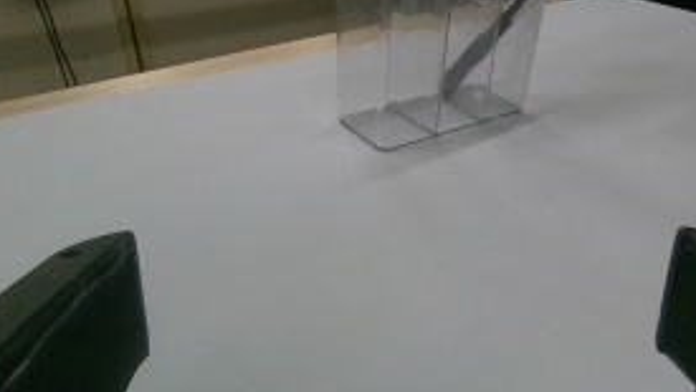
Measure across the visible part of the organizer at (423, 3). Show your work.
True span: about 13.1 cm
Edges: (337, 49), (535, 49)
Span in pixels = 535 - 337 = 198 px
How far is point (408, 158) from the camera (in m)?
0.339
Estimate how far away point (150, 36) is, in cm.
143.9
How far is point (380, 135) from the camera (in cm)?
33.8
